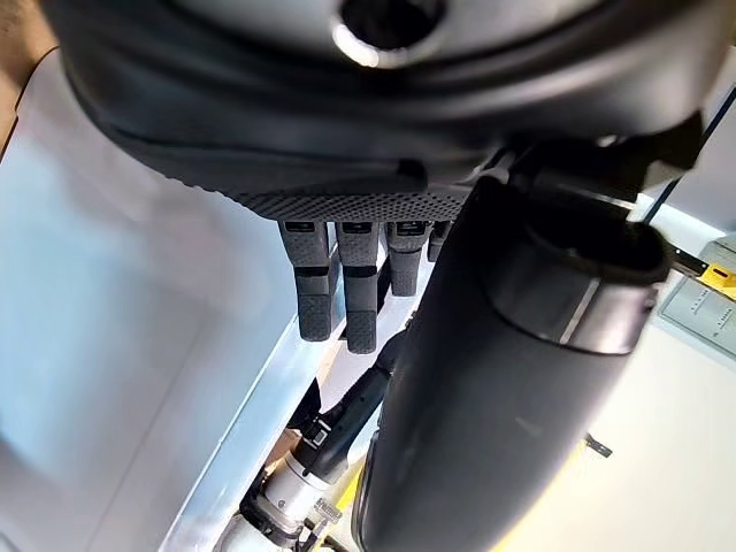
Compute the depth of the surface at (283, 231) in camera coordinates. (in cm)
12.0
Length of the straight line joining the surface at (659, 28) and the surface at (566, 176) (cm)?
1.7
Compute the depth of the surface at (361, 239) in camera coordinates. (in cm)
12.6
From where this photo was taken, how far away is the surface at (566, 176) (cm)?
4.8
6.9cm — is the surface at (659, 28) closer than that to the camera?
Yes
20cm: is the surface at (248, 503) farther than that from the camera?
Yes
